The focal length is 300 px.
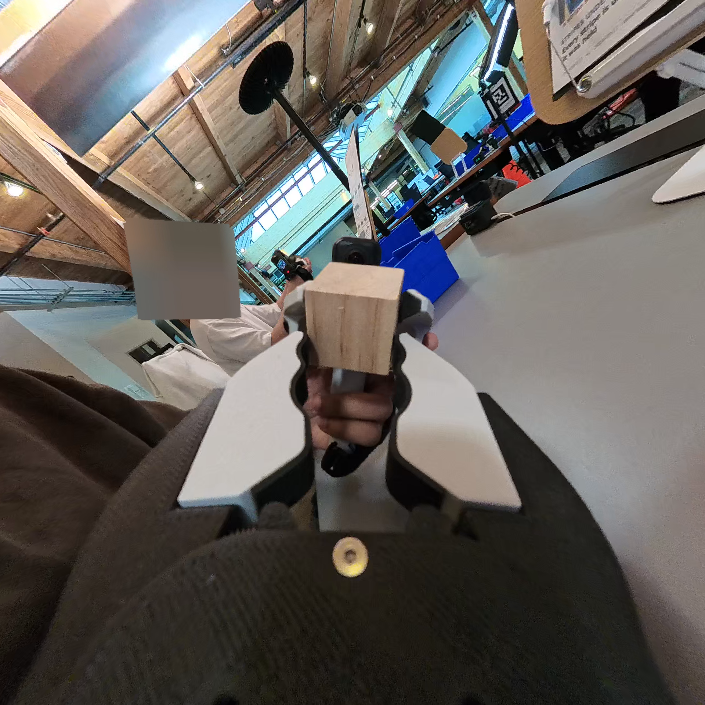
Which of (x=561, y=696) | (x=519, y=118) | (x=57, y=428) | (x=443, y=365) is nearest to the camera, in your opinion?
(x=561, y=696)

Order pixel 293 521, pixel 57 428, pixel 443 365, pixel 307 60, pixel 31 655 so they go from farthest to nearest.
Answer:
pixel 307 60, pixel 57 428, pixel 31 655, pixel 443 365, pixel 293 521

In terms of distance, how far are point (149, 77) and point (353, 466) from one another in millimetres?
2792

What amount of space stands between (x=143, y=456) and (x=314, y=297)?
12.33 inches

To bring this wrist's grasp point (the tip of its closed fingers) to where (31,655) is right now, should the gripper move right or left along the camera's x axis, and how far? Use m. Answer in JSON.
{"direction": "left", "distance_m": 0.188}

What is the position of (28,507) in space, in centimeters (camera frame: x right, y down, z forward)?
(-24.4, 11.7, 22.2)

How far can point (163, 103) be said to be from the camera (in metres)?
3.257

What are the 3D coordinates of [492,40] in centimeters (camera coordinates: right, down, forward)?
(78.3, -174.5, 165.2)

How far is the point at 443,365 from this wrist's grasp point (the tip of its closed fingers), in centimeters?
5.3

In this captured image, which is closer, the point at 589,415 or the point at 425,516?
the point at 425,516

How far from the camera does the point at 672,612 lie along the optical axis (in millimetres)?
108

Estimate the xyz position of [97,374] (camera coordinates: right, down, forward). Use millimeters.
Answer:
(-3132, 273, 3638)

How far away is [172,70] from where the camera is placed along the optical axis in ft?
6.152

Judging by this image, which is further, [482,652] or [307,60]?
[307,60]

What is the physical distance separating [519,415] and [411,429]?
0.596 feet

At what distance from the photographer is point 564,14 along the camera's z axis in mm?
264

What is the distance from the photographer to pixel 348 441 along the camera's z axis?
0.694ft

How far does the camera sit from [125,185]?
11.382 feet

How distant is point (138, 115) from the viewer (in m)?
3.131

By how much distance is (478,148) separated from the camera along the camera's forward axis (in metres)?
2.600

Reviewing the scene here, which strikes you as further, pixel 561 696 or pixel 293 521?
pixel 293 521

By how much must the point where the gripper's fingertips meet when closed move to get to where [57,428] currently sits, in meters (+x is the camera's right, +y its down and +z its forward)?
(-0.285, 0.081, 0.140)

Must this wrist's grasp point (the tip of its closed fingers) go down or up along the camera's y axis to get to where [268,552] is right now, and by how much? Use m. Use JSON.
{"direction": "down", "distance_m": 0.041}

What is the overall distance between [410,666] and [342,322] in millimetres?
102

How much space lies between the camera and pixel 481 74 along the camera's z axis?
67.92 inches

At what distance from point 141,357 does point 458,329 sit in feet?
17.233

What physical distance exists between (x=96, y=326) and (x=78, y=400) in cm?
522.3
